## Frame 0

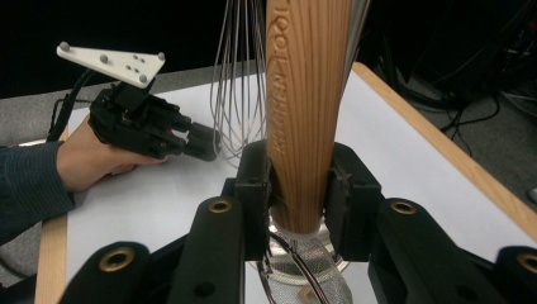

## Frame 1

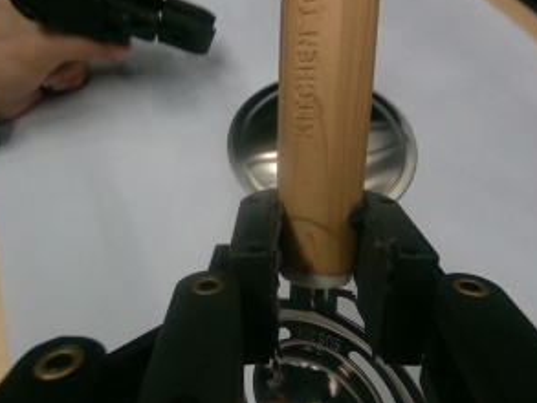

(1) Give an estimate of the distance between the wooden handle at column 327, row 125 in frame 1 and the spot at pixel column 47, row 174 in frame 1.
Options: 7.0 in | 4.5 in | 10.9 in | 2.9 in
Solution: 10.9 in
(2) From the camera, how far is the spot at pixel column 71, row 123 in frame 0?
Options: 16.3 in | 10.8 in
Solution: 16.3 in
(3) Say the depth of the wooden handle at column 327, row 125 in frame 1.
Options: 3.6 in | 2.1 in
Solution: 3.6 in
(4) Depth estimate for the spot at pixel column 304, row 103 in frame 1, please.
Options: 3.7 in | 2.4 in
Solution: 3.7 in
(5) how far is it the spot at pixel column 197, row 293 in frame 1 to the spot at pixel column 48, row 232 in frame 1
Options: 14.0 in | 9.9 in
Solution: 9.9 in
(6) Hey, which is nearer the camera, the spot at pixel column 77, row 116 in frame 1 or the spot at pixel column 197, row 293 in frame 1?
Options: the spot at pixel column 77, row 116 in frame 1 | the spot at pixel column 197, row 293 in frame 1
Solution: the spot at pixel column 197, row 293 in frame 1
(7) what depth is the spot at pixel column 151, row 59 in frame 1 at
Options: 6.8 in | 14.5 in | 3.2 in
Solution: 14.5 in
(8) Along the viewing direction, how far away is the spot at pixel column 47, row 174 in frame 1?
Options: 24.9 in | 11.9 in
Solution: 11.9 in
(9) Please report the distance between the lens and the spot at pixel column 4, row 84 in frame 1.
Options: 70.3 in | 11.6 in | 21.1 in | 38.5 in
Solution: 11.6 in
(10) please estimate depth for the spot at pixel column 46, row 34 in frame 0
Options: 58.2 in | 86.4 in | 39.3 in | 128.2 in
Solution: 39.3 in
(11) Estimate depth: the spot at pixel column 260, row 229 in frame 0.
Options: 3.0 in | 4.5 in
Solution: 3.0 in
